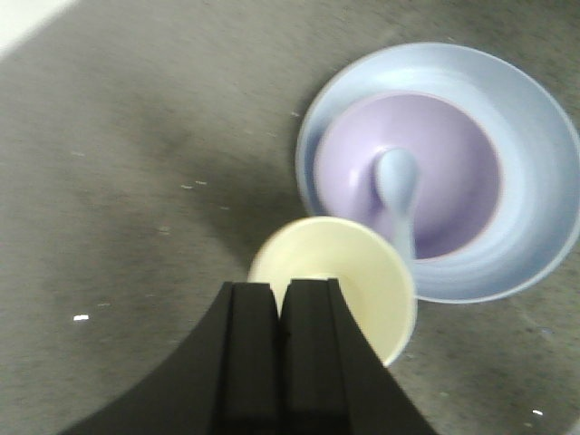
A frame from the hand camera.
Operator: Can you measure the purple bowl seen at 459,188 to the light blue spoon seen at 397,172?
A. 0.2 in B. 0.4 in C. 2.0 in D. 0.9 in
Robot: C
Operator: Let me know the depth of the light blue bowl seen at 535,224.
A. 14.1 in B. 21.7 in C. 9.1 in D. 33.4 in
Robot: A
